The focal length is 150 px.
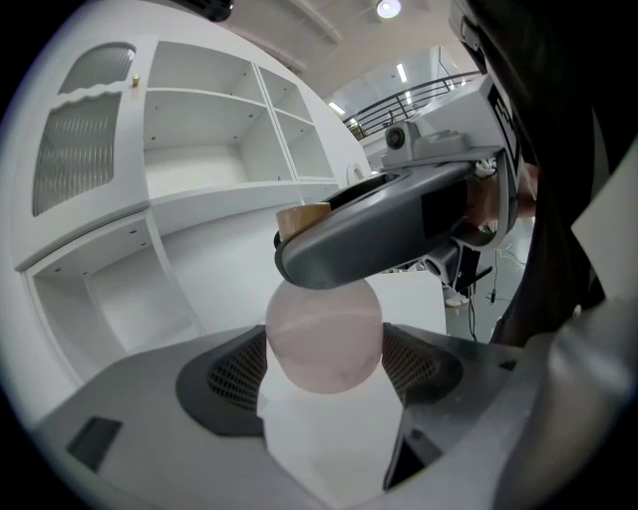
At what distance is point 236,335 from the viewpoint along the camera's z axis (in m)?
0.064

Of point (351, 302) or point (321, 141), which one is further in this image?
point (321, 141)

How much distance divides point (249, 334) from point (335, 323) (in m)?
0.044

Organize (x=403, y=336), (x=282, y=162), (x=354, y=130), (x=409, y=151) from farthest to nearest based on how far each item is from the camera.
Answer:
(x=354, y=130), (x=282, y=162), (x=409, y=151), (x=403, y=336)

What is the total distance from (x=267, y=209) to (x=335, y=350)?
2.342 feet

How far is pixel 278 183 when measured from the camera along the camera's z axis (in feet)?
1.365

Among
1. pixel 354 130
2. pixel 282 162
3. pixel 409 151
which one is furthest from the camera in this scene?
pixel 354 130

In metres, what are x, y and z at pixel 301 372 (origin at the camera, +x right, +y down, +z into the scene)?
(-0.012, 0.068, 0.074)

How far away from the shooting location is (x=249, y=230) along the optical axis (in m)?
0.596

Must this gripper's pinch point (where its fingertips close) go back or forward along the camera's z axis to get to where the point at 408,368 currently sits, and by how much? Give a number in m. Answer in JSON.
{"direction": "back", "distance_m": 0.054}

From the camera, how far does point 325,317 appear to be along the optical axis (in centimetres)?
7.1

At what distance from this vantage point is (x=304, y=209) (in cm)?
6.8

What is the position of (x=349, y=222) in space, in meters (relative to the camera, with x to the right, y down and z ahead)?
(0.011, -0.012, 0.056)

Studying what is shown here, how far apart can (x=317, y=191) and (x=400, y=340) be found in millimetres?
762

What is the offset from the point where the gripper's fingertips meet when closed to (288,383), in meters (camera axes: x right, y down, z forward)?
(-0.101, 0.313, 0.234)

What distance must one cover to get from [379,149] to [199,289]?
4.529 m

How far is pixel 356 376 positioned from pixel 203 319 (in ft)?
1.816

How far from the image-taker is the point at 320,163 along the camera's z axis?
686 mm

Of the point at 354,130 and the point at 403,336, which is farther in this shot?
the point at 354,130

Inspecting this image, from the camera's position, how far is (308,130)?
63.8 centimetres

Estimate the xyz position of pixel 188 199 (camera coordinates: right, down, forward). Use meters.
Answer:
(-0.270, -0.113, 0.239)

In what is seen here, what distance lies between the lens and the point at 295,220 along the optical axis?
6.8 cm

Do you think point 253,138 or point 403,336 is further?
point 253,138

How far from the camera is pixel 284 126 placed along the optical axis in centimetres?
53.9

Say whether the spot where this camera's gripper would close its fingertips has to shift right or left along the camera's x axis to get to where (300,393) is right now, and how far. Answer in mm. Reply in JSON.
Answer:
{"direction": "left", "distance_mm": 64}

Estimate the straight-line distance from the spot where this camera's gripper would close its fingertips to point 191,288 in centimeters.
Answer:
52.2

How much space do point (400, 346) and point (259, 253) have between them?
2.097 feet
